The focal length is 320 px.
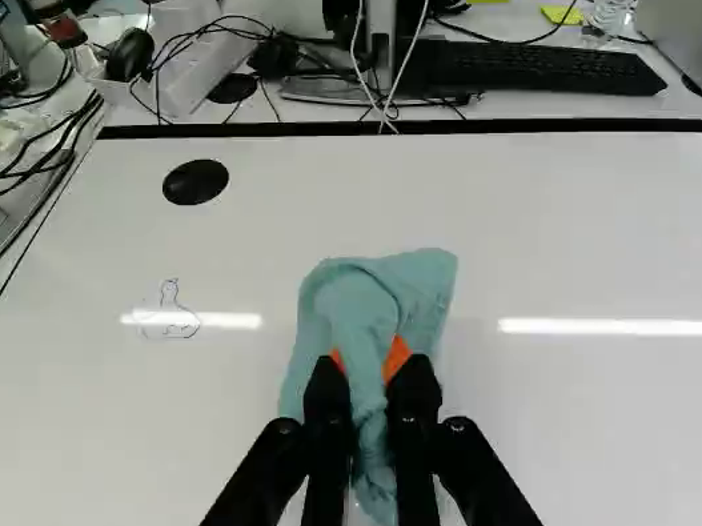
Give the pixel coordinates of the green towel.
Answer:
(380,293)

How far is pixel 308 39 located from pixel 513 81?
370 mm

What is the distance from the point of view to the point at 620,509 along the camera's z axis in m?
0.222

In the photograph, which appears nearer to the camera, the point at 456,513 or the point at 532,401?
the point at 456,513

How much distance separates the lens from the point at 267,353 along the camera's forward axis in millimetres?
321

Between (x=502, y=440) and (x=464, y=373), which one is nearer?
(x=502, y=440)

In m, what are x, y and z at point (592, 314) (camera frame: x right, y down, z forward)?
(0.256, 0.055, 0.317)

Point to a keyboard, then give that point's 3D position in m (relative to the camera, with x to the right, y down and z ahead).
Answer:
[533,67], at (0.296, -0.317, 0.521)

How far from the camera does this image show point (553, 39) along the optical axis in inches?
24.47

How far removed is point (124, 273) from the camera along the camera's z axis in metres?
0.390

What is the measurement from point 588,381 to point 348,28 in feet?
2.026

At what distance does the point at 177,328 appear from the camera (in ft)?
1.130

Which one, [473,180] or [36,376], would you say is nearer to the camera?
[36,376]

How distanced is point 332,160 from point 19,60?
2.489ft

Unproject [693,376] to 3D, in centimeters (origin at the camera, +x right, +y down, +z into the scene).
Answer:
(33.4, 10.9, 27.3)

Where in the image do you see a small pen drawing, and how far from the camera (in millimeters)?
(171, 317), 352 millimeters

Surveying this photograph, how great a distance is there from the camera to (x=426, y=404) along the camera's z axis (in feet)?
0.408

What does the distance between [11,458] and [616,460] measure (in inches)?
21.13

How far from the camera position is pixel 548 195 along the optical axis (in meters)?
0.413

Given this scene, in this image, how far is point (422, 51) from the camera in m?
0.559
